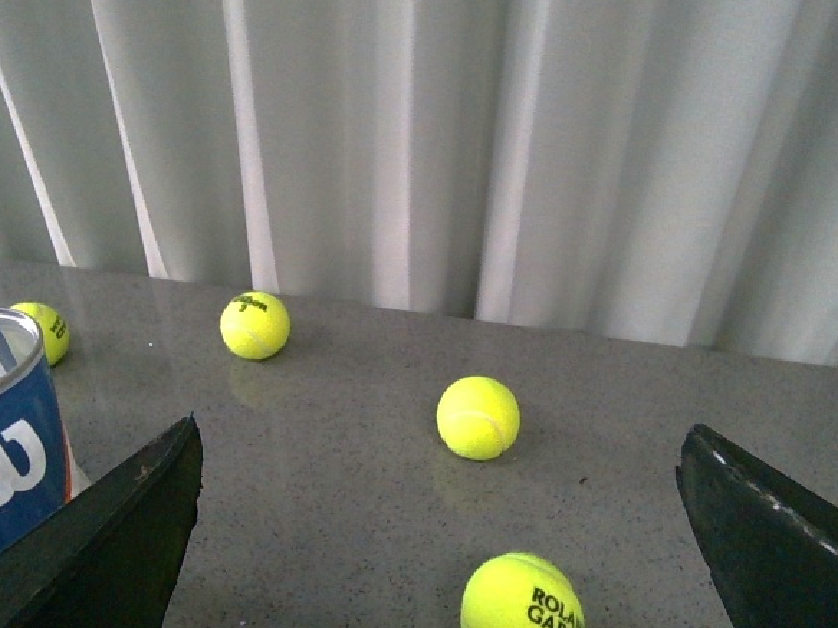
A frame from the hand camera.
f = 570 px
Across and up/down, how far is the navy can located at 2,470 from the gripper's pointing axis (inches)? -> 6.4 inches to the left, 4.0 inches down.
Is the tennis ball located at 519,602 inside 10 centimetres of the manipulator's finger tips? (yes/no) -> No.
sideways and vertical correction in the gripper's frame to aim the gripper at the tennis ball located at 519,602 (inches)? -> 2.5 inches to the right, 8.4 inches down.
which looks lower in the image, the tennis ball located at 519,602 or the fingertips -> The tennis ball located at 519,602.
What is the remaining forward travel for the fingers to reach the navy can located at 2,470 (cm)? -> 9.0 centimetres.
